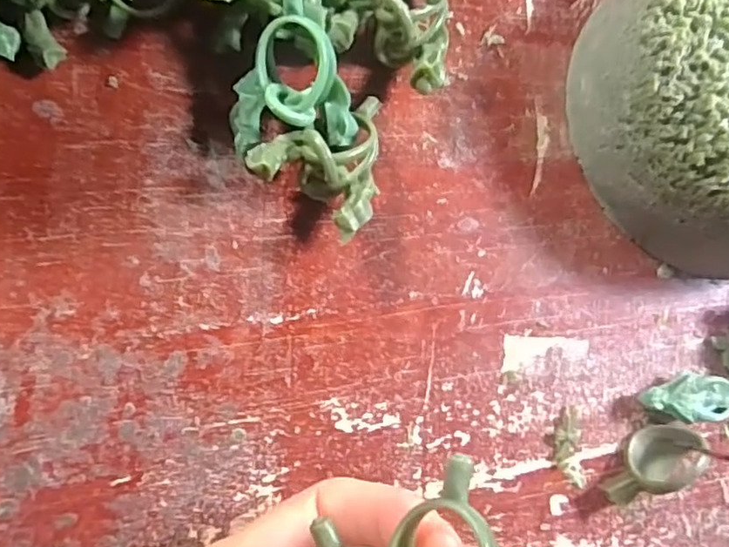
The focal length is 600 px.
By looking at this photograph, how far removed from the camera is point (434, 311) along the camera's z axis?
19.2 centimetres

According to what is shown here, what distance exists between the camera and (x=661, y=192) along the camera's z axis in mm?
177

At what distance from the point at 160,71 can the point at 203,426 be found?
109 millimetres

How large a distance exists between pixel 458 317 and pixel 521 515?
0.067 metres

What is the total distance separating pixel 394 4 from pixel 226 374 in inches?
4.71

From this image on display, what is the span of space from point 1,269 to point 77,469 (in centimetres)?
6.2

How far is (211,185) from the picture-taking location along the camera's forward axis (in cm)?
18.9

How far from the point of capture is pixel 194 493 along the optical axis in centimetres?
17.7

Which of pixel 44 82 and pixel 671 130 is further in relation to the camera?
pixel 44 82

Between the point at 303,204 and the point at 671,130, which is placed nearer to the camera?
the point at 671,130

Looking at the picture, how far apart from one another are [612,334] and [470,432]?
5.9 centimetres

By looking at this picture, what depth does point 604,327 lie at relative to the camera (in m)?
0.197

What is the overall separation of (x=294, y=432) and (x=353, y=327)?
3.7 cm

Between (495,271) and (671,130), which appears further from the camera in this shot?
(495,271)

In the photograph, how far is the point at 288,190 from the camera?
0.626ft

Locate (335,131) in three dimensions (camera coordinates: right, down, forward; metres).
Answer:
(-0.008, -0.043, 0.185)

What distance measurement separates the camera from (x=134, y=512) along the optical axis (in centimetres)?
17.5

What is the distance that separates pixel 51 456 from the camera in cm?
17.5

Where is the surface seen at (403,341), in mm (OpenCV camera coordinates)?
(13, 22, 189)

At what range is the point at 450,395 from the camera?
189mm

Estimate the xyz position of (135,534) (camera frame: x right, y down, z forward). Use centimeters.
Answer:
(-6.6, 7.6, 17.4)
